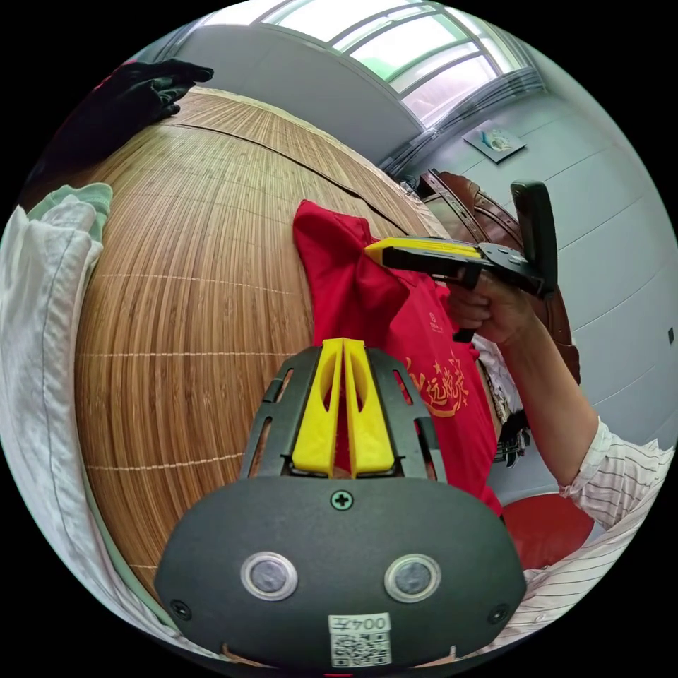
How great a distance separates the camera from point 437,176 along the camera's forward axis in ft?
4.514

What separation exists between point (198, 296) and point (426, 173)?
227.1 cm

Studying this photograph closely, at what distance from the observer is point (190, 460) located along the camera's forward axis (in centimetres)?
8.6

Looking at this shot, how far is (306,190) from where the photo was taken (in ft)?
0.964

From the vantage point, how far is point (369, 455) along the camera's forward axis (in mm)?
63

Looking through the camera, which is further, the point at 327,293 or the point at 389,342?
the point at 389,342

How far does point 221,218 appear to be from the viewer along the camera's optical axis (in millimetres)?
161

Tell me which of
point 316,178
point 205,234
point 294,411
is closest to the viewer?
point 294,411

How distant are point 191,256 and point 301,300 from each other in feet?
0.364

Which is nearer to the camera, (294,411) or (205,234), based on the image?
(294,411)

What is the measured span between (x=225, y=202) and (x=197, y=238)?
0.073 m

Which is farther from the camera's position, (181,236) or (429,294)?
(429,294)

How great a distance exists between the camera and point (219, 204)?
16.4 cm

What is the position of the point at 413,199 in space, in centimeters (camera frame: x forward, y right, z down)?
(128.4, 57.5, -116.0)

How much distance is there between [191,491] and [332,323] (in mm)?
169

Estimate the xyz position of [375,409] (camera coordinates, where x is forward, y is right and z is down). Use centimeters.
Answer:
(7.9, 1.4, 2.7)

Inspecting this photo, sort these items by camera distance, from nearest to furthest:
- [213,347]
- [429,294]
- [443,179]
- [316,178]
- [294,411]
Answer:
[294,411] → [213,347] → [316,178] → [429,294] → [443,179]

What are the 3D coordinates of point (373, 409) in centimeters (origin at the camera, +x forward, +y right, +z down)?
(8.0, 1.3, 2.7)

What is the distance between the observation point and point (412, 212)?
1.026 metres

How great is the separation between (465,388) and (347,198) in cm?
52.7

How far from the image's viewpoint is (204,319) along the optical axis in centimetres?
12.4

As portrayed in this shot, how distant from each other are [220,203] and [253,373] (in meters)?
0.195

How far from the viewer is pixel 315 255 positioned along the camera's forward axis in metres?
0.213
